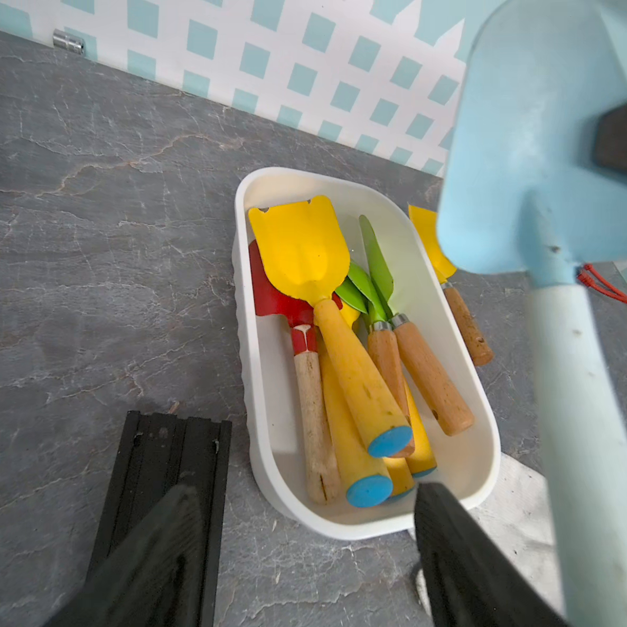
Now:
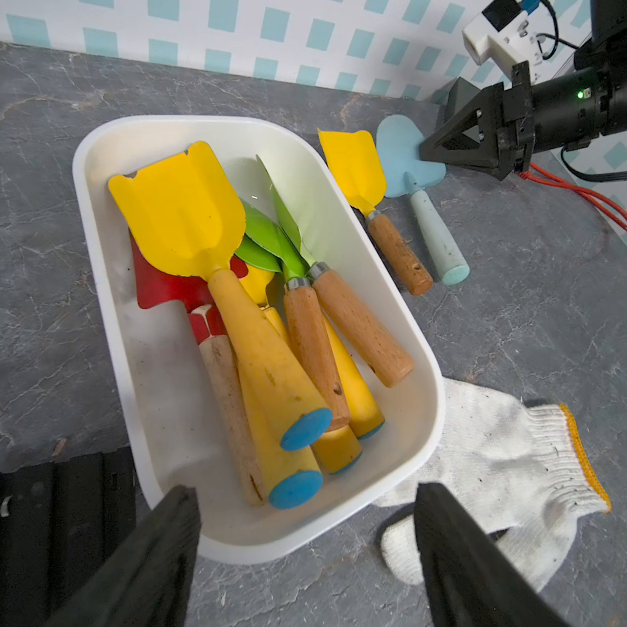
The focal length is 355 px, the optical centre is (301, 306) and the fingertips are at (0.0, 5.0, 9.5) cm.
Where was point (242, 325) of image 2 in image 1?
[343, 346]
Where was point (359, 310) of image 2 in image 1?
[432, 361]
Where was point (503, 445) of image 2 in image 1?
[541, 527]
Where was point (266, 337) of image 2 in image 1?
[364, 359]
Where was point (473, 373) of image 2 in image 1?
[518, 451]
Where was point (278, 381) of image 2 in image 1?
[373, 396]
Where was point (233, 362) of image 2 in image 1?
[321, 377]
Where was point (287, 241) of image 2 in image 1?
[375, 289]
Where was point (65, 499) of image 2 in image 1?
[180, 448]
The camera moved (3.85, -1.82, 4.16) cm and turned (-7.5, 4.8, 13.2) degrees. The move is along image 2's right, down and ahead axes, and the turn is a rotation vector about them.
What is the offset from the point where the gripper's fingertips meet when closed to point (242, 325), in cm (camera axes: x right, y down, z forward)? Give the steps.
In image 1: (343, 346)
Lens distortion: small
Without the rotation = (343, 346) rotated by (7.5, -4.8, -13.2) degrees = (316, 293)
Disparity in x = 316 - 242 = 74 px
Pixels from centre = 316 - 301 = 15 px
Depth = (focal length * move right - pixels from centre * move ahead) / disparity = (355 * 3.85 - 15 * 4.16) / 74 = (1366.75 - 62.4) / 74 = 1304.35 / 74 = 17.6 cm
Right of the camera = (x - centre x) * depth / focal length = (242 - 301) * 17.6 / 355 = -2.9 cm
Down from the camera = (y - centre y) * depth / focal length = (325 - 306) * 17.6 / 355 = 0.9 cm
Offset = (right, down, depth) - fingertips = (-2.9, 0.9, 17.6) - (0.0, 5.0, 9.5) = (-2.9, -4.1, 8.1) cm
Would closing now pinch that exact spot? no
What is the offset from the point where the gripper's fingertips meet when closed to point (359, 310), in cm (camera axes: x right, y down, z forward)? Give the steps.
In image 1: (432, 361)
Lens distortion: small
Without the rotation = (432, 361) rotated by (7.5, -4.8, -13.2) degrees = (402, 287)
Disparity in x = 402 - 359 = 43 px
Pixels from centre = 402 - 301 = 101 px
Depth = (focal length * move right - pixels from centre * move ahead) / disparity = (355 * 3.85 - 101 * 4.16) / 43 = (1366.75 - 420.16) / 43 = 946.59 / 43 = 22.0 cm
Right of the camera = (x - centre x) * depth / focal length = (359 - 301) * 22.0 / 355 = 3.6 cm
Down from the camera = (y - centre y) * depth / focal length = (310 - 306) * 22.0 / 355 = 0.2 cm
Offset = (right, down, depth) - fingertips = (3.6, 0.2, 22.0) - (0.0, 5.0, 9.5) = (3.6, -4.8, 12.5) cm
Would closing now pinch that exact spot? no
